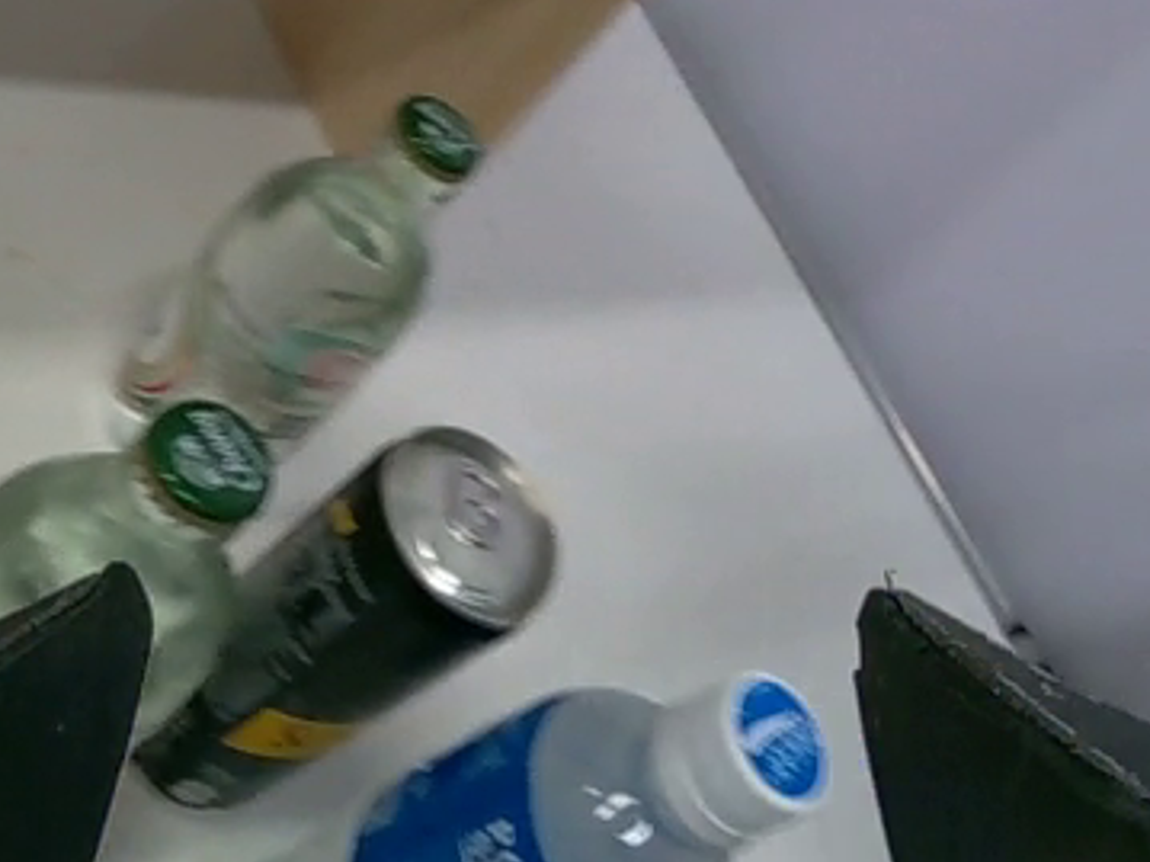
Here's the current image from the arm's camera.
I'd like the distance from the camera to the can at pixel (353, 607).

11.8 in

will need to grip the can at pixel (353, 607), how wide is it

2.0 in

